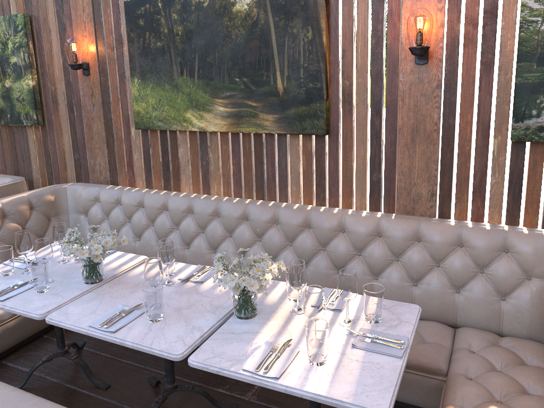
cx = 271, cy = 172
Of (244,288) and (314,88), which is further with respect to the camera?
(314,88)

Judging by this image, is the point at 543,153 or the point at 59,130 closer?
the point at 543,153

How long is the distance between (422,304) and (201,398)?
1.39 metres

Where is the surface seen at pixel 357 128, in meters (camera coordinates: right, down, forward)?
(0.57, -0.29, 3.10)

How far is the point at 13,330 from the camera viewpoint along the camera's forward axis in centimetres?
308

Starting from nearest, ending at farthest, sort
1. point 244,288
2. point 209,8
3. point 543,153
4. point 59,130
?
1. point 244,288
2. point 543,153
3. point 209,8
4. point 59,130

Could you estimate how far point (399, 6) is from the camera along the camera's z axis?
2.84 metres

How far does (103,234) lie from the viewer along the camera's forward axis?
259 cm

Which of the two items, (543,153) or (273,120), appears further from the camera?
(273,120)

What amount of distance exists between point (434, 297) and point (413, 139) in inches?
37.9

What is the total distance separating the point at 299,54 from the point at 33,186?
3.11 metres

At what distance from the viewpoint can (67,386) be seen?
2.77 meters

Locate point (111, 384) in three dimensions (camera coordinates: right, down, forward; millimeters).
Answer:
(-943, 1248, 2766)

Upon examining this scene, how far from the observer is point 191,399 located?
2.62 m

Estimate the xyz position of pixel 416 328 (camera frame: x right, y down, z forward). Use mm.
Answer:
(627, 677, 2043)

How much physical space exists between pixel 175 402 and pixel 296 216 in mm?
1336

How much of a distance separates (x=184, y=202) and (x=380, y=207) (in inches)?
57.7

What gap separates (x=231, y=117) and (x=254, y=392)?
182cm

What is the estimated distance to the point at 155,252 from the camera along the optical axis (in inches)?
144

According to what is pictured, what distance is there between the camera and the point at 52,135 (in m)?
4.38

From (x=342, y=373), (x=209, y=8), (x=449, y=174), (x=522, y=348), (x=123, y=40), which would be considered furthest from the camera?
(x=123, y=40)

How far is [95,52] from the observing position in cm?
394

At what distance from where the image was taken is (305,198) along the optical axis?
11.0ft
